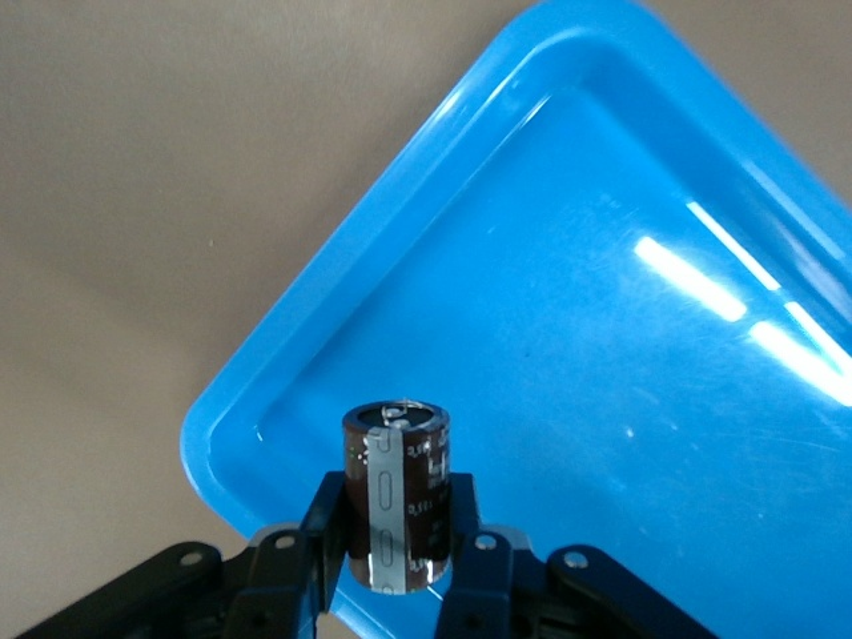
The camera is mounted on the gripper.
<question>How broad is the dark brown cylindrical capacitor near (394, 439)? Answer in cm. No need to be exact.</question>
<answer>Somewhere near 3 centimetres.</answer>
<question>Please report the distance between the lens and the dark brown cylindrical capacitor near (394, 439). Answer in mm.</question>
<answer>Maybe 131 millimetres.</answer>
